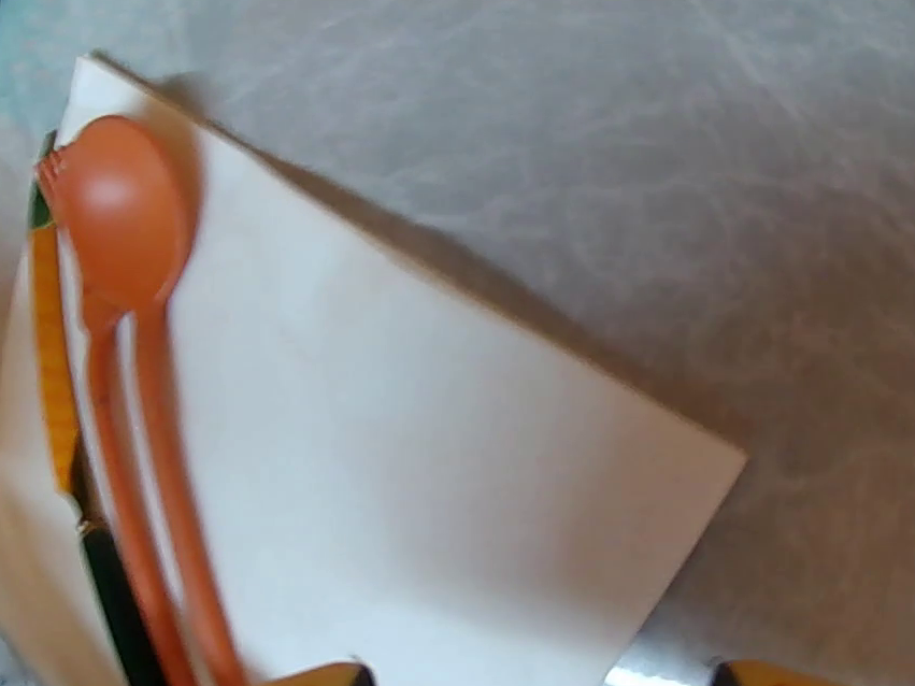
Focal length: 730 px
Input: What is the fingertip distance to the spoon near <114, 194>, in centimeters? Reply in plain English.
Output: My estimate: 12.8 centimetres.
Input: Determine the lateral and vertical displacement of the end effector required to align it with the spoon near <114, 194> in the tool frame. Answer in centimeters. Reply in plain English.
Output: It's 9.3 centimetres left and 4.6 centimetres up in the gripper's frame.
